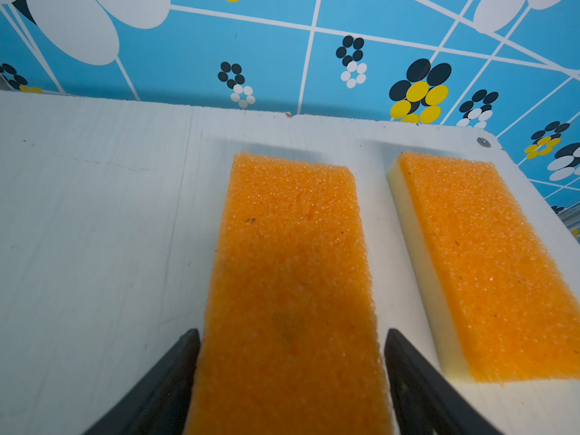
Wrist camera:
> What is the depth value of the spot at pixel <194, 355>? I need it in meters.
The spot at pixel <194, 355> sits about 0.093 meters away.
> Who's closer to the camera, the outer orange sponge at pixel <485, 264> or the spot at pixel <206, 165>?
The closer one is the outer orange sponge at pixel <485, 264>.
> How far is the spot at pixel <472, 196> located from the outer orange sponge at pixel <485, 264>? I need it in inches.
~1.7 inches
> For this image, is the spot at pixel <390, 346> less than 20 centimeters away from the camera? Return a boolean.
True
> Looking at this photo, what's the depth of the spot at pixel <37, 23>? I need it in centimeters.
It's 28.8 centimeters away.
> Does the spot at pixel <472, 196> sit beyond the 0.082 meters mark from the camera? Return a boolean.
True
